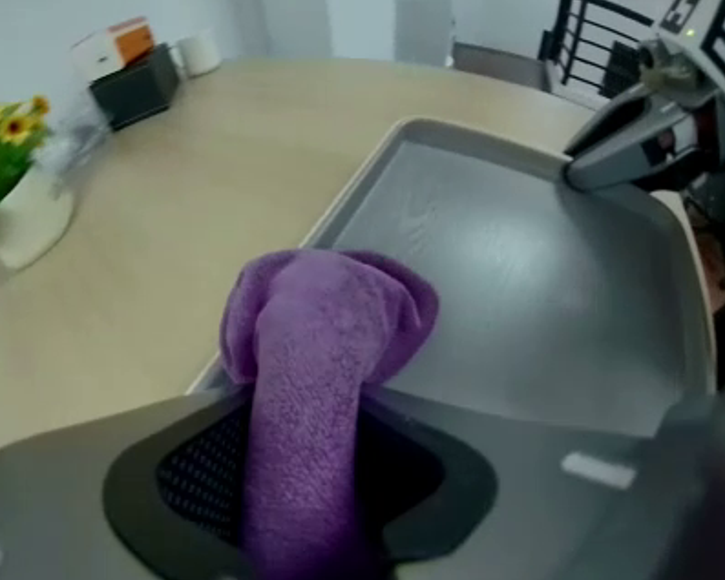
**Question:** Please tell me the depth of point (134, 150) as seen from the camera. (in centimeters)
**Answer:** 27.1cm, roughly.

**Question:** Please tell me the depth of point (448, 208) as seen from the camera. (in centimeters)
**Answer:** It's roughly 18.7cm from the lens.

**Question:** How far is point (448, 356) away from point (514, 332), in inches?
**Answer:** Approximately 1.6in.

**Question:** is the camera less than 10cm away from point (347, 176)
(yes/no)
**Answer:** No

